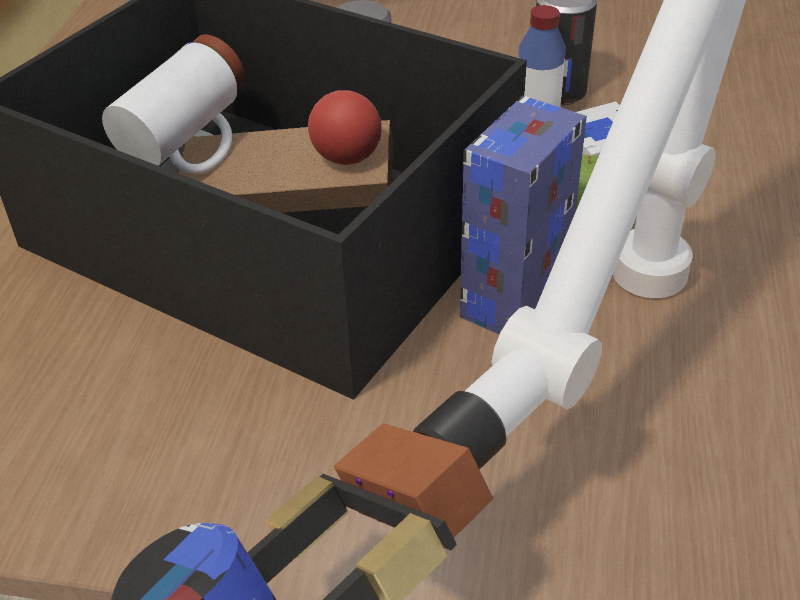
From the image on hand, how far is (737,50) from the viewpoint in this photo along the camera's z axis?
1.266 m

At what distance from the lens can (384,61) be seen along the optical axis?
100.8cm

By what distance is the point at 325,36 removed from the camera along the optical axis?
1.030 metres

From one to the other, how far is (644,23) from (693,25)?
2.125ft

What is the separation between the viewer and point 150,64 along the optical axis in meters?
1.078

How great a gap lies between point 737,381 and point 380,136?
378 mm

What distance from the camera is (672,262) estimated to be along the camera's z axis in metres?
0.922

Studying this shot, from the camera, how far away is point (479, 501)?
24.67 inches

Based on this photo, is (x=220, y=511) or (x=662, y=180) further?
(x=662, y=180)

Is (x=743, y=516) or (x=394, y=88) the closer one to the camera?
(x=743, y=516)

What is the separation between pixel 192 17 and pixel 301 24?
14.6cm

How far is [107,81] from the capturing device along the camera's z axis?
1033 mm

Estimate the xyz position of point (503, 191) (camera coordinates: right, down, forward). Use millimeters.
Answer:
(81, -85, 804)

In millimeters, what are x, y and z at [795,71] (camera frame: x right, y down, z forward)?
(474, -274, 1226)

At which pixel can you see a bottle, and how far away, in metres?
[543,56], 1.077 metres

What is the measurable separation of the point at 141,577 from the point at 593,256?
357 millimetres

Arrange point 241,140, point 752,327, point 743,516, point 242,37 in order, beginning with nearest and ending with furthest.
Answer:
point 743,516 < point 752,327 < point 241,140 < point 242,37

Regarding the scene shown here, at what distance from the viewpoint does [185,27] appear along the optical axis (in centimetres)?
110.5
